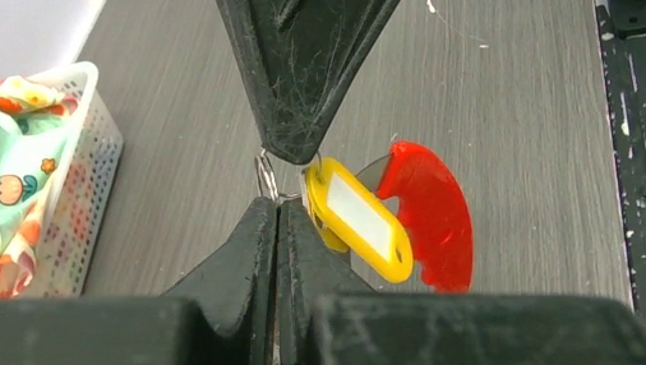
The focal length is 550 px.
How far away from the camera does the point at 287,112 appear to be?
0.462ft

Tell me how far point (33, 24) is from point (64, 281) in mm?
464

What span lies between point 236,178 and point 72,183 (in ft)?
0.545

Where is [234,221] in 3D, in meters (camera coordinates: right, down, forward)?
(-0.088, 0.038, 0.542)

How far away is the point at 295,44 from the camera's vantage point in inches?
5.52

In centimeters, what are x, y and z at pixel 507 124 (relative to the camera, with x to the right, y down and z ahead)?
(15.7, -5.0, 48.1)

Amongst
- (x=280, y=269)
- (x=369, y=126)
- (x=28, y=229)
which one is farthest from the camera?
(x=369, y=126)

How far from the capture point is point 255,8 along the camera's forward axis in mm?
136

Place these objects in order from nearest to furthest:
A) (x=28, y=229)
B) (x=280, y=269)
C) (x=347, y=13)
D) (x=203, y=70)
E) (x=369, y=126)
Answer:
1. (x=280, y=269)
2. (x=347, y=13)
3. (x=28, y=229)
4. (x=369, y=126)
5. (x=203, y=70)

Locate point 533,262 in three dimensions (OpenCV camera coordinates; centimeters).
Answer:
(15.2, 5.7, 41.7)

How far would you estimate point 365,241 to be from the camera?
0.157 m

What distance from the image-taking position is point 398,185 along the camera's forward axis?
19.0 cm

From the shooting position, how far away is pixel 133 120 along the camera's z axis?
0.688 meters

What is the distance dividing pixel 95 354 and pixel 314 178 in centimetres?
12.2

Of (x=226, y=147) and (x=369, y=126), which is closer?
(x=369, y=126)

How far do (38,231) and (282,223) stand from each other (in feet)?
1.356

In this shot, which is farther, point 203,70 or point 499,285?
point 203,70

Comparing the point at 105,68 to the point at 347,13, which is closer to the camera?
the point at 347,13

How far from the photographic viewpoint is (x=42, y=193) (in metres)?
0.499

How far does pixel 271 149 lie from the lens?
0.472 feet

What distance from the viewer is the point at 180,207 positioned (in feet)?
1.897

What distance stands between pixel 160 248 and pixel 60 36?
0.481m

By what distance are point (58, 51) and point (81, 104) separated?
339mm
